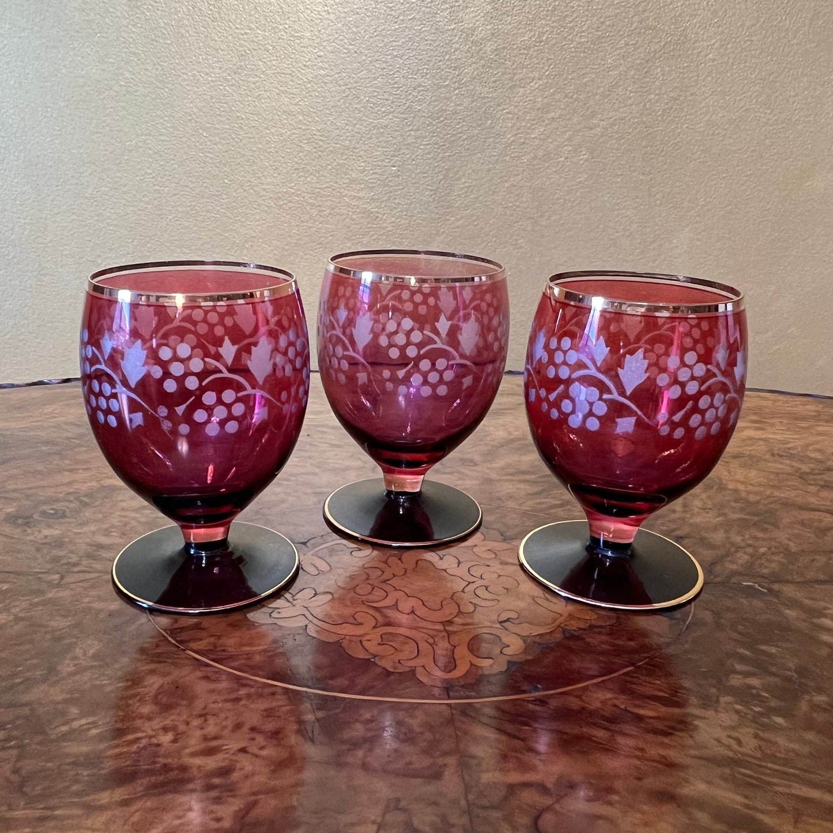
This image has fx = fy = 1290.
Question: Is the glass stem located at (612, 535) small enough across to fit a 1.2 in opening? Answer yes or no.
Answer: yes

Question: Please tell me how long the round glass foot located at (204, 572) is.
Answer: 2.0 in

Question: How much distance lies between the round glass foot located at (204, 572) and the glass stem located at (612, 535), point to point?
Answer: 4.5 in

